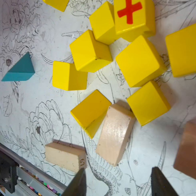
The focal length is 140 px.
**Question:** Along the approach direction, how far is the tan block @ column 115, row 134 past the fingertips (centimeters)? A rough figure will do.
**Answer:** ~5 cm

